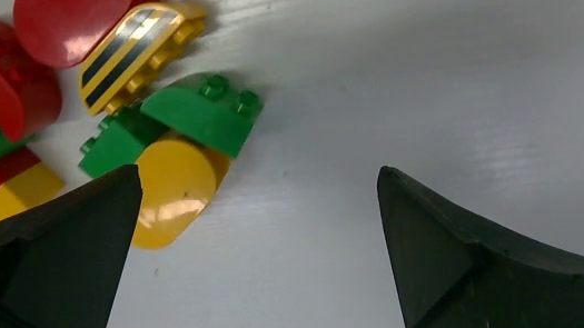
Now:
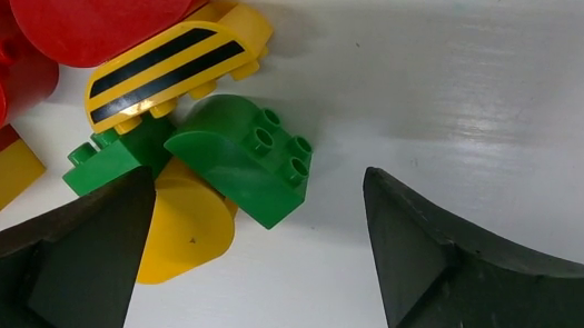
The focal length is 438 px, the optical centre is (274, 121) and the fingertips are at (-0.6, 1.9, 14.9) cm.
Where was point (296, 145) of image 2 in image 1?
[245, 94]
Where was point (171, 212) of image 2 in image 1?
[161, 169]
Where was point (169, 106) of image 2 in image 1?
[140, 77]
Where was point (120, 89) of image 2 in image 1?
[102, 73]
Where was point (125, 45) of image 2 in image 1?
[97, 37]
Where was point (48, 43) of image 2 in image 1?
[46, 53]
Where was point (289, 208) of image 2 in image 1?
[244, 134]
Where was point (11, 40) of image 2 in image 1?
[21, 64]
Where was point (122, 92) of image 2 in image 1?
[104, 75]
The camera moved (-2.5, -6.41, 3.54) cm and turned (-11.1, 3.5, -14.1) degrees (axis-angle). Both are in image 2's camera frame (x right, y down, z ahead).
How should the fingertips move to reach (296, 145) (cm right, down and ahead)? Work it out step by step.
Same point in image 1: (245, 94)
Lens distortion: small
Corrected for the turn = (245, 94) rotated by (11.1, -3.5, 14.1) degrees = (235, -3)
Shift in y = -3 − 145 = -148 px
Pixels from centre = -3 − 121 = -124 px
Depth = (focal length × move down − pixels from centre × move ahead) / shift = (438 × (-6.41) − (-124) × 3.54) / (-148) = (-2807.58 − (-438.96)) / (-148) = -2368.62 / (-148) = 16.0 cm
Right of the camera = (x − centre x) × depth / focal length = (296 − 274) × 16.0 / 438 = 0.8 cm
Down from the camera = (y − centre y) × depth / focal length = (145 − 121) × 16.0 / 438 = 0.9 cm
Offset = (right, down, depth) − fingertips = (0.8, 0.9, 16.0) − (-0.6, 1.9, 14.9) = (1.4, -1.0, 1.1) cm
Between the fingers? maybe
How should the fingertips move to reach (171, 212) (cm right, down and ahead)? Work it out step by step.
Same point in image 1: (161, 169)
Lens distortion: small
Corrected for the turn = (161, 169) rotated by (11.1, -3.5, 14.1) degrees = (134, 52)
Shift in y = 52 − 212 = -160 px
Pixels from centre = 52 − 121 = -69 px
Depth = (focal length × move down − pixels from centre × move ahead) / shift = (438 × (-6.41) − (-69) × 3.54) / (-160) = (-2807.58 − (-244.26)) / (-160) = -2563.32 / (-160) = 16.0 cm
Right of the camera = (x − centre x) × depth / focal length = (171 − 274) × 16.0 / 438 = -3.8 cm
Down from the camera = (y − centre y) × depth / focal length = (212 − 121) × 16.0 / 438 = 3.3 cm
Offset = (right, down, depth) − fingertips = (-3.8, 3.3, 16.0) − (-0.6, 1.9, 14.9) = (-3.2, 1.4, 1.1) cm
Between the fingers? no
